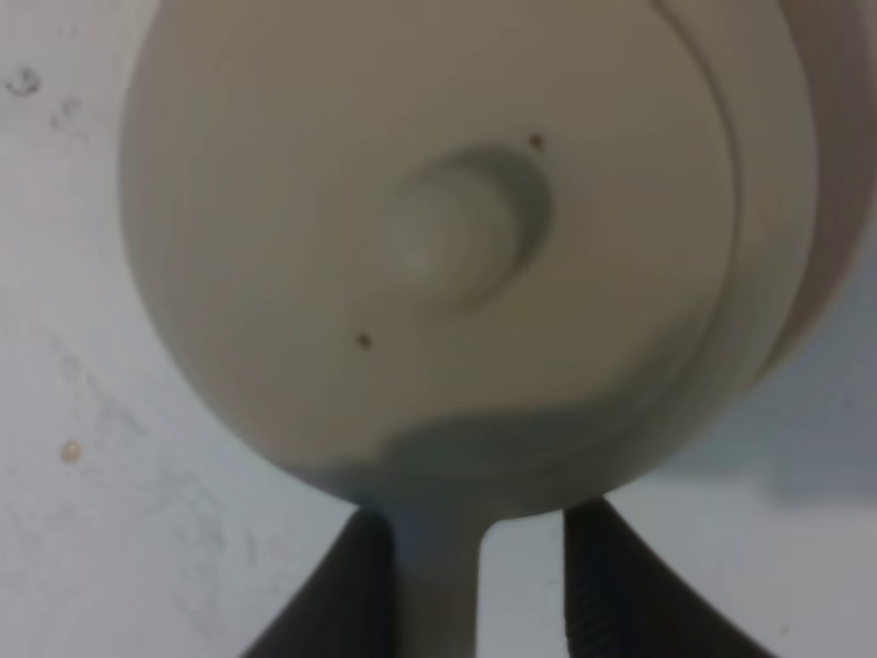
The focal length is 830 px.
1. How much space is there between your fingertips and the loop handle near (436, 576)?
1.4 cm
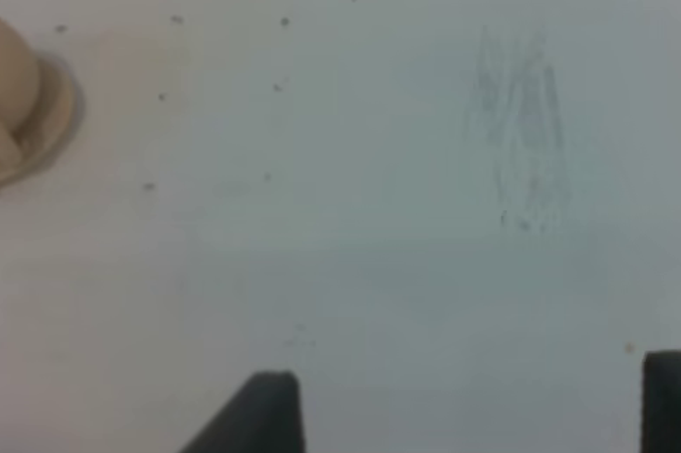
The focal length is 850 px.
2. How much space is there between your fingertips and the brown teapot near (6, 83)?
34.7 cm
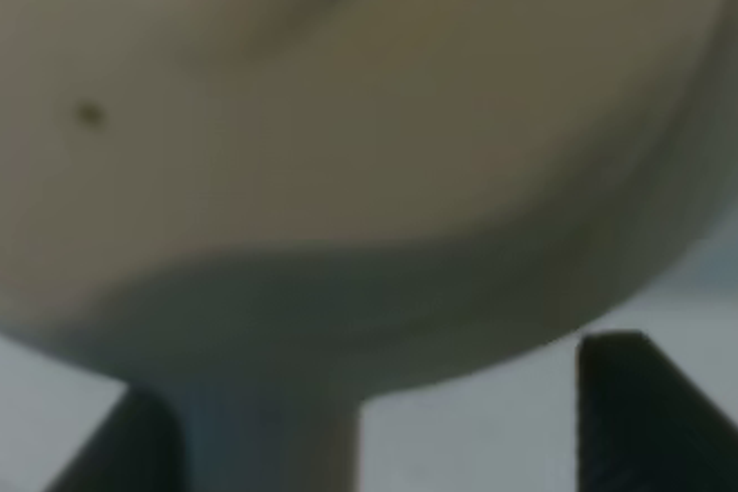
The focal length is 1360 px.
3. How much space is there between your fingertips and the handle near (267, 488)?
1.6 cm
